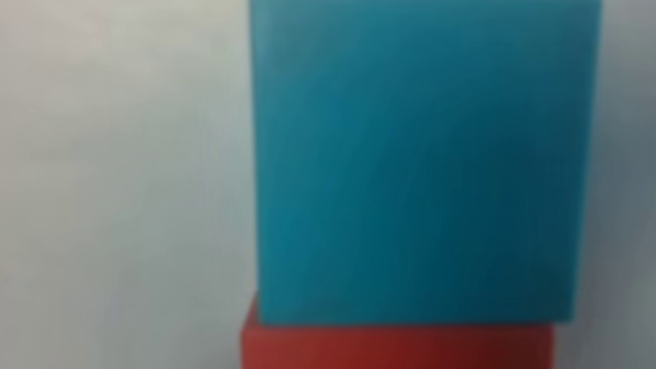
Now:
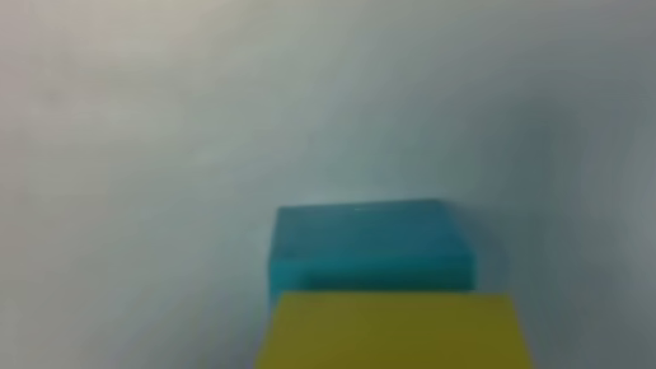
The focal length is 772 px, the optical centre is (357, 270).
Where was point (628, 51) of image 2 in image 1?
out of view
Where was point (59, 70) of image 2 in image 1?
out of view
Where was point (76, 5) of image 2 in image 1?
out of view
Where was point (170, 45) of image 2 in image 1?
out of view
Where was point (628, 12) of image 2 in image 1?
out of view
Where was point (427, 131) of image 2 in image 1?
out of view
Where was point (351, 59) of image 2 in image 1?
out of view
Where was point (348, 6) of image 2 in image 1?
out of view
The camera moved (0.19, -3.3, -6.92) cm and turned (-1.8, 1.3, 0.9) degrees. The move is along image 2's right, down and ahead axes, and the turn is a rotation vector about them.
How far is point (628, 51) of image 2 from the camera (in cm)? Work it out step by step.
Same point in image 1: out of view, so can't triangulate
Depth ≈ 18.3 cm
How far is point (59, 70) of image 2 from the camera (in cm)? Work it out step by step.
Same point in image 1: out of view, so can't triangulate
Depth ≈ 17.6 cm
